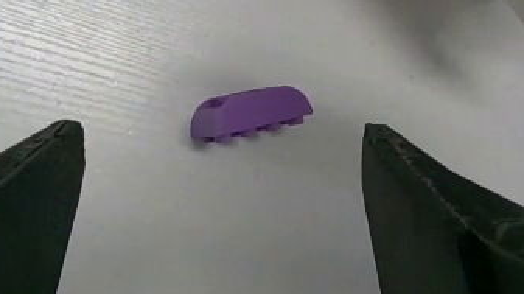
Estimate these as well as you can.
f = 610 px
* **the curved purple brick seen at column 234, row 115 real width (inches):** 1
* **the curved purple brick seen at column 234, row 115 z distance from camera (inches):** 13
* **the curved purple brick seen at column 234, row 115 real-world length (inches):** 3
